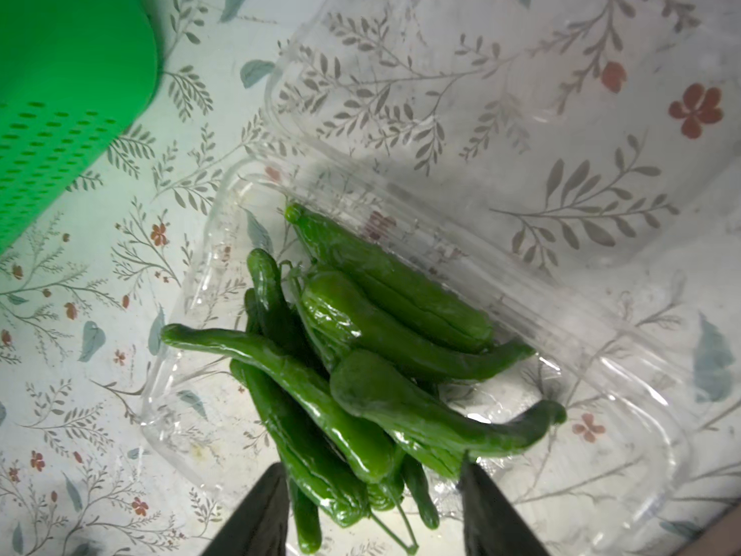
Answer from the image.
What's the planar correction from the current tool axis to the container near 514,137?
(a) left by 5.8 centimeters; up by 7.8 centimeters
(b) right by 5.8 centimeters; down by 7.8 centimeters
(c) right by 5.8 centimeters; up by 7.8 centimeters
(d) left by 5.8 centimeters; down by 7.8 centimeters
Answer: (c)
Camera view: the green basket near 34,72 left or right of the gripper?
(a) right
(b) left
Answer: (b)
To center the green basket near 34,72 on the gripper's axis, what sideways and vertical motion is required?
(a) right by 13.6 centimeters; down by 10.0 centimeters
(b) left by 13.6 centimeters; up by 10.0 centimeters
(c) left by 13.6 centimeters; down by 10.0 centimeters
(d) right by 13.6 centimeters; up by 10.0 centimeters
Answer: (b)
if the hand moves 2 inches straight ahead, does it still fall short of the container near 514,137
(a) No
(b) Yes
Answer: (b)
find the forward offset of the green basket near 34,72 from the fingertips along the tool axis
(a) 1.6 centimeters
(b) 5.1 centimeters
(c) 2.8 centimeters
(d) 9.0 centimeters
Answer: (d)
